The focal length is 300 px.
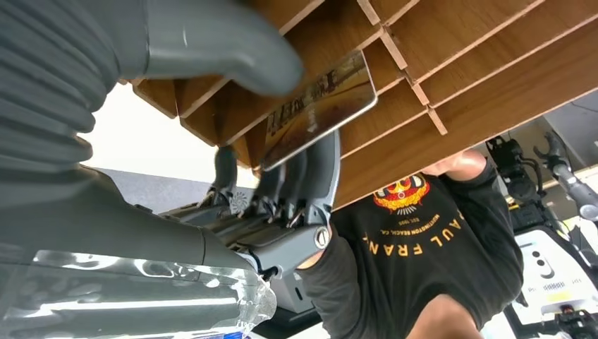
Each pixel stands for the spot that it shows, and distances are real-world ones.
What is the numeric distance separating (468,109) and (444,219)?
1.557ft

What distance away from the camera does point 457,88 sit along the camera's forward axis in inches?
4.84

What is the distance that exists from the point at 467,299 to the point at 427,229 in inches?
5.08

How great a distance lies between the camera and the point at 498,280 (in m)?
0.53

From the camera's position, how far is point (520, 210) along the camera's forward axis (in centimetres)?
110.7

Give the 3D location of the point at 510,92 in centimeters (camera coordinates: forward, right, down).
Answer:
(13.2, 9.3, -3.6)

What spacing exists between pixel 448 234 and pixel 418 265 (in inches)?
3.30

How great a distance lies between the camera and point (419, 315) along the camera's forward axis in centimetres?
50.2

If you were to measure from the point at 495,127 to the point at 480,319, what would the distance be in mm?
506

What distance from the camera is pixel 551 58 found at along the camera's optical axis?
125mm

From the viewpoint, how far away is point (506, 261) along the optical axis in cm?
54.8

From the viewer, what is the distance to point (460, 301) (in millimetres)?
504

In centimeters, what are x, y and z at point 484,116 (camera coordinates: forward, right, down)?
(13.7, 8.4, -2.6)

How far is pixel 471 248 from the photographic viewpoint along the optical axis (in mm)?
545

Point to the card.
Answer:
(317, 110)
